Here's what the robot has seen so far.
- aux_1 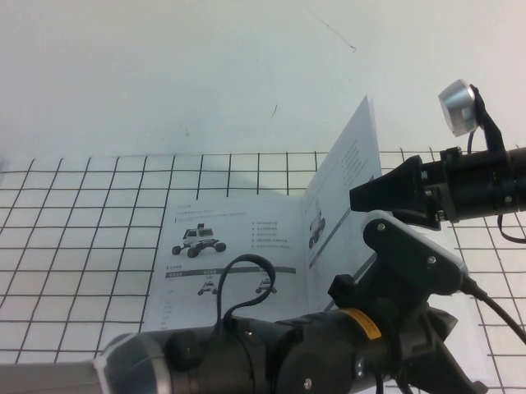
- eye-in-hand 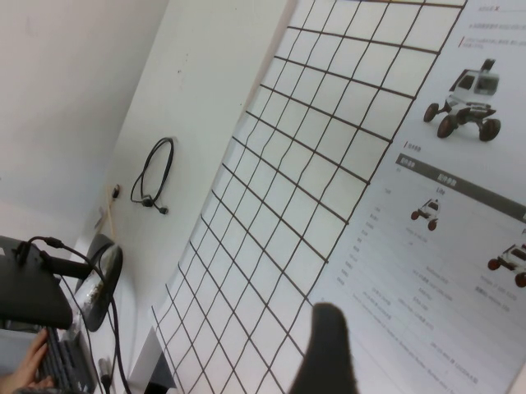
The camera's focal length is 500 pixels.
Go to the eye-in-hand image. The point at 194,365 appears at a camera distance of 603 millimetres.
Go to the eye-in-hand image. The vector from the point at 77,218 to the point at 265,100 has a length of 873 millimetres.
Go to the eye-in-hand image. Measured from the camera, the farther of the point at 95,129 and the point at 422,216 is the point at 95,129.
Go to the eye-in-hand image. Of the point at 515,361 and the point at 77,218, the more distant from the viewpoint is the point at 77,218.
